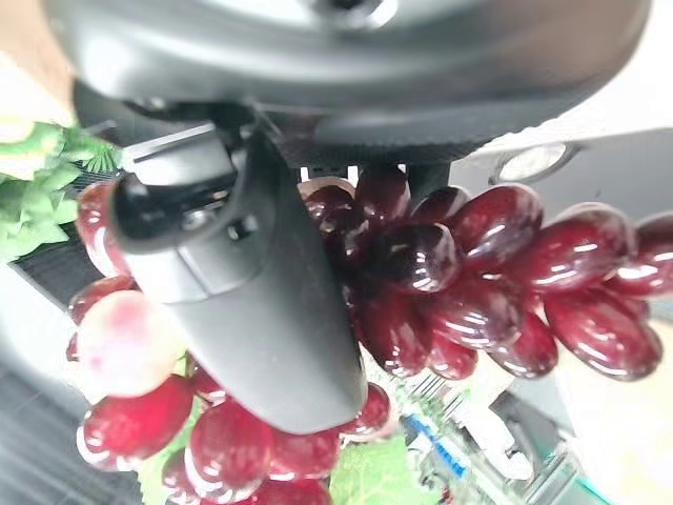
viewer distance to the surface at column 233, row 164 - 2 inches
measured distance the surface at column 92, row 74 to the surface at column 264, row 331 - 2 inches
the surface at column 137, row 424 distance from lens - 4 inches
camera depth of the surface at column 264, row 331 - 3 inches
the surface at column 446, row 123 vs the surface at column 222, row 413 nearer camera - The surface at column 446, row 123
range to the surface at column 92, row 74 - 2 inches
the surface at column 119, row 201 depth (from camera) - 2 inches
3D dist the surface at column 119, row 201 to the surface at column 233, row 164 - 1 inch
